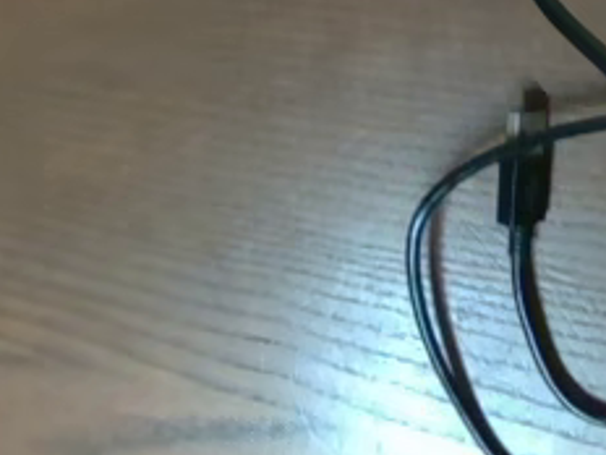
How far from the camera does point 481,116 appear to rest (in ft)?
0.816

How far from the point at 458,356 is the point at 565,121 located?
3.19 inches

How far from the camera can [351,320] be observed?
0.910 feet

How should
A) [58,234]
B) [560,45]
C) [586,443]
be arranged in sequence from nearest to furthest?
1. [560,45]
2. [586,443]
3. [58,234]

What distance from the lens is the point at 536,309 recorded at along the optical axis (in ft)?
0.835

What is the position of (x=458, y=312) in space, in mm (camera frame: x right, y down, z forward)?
(49, 27, 264)

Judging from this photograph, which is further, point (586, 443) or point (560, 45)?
point (586, 443)

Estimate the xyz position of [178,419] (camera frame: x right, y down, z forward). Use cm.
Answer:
(-4.4, 6.9, 31.0)

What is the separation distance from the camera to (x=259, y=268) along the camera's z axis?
0.936ft

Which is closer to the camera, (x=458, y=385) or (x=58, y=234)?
(x=458, y=385)

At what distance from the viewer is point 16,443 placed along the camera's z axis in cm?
33.9

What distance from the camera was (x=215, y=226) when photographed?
288 mm

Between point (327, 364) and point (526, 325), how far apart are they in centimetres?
6.8

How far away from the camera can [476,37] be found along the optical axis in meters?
0.245

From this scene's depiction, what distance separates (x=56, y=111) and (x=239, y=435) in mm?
130

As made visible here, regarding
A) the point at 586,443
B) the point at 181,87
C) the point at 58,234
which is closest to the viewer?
the point at 586,443

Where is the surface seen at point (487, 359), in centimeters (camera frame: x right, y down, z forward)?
(5.8, 4.1, 26.3)

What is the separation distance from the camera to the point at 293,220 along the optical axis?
278 mm

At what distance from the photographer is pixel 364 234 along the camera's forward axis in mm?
270

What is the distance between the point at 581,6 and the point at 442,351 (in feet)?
0.370

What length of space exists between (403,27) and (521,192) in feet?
0.198

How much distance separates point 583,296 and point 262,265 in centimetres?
10.4

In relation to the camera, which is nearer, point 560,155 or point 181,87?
point 560,155
